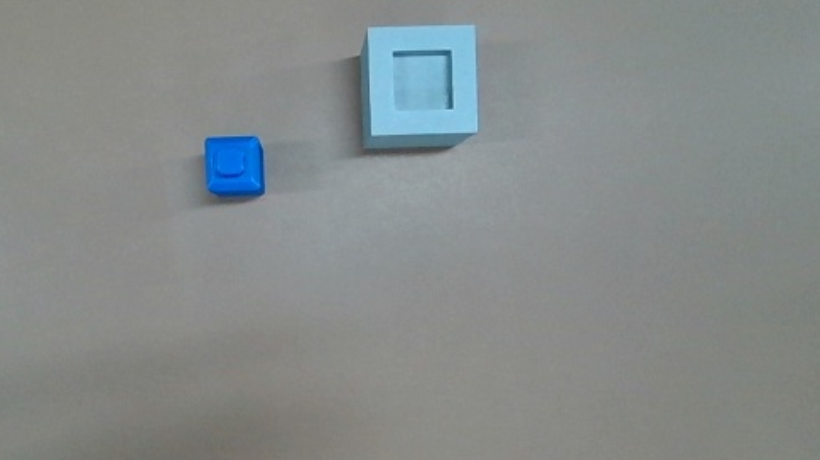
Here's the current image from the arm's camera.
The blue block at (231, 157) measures 47 mm across.
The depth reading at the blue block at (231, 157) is 549 mm.
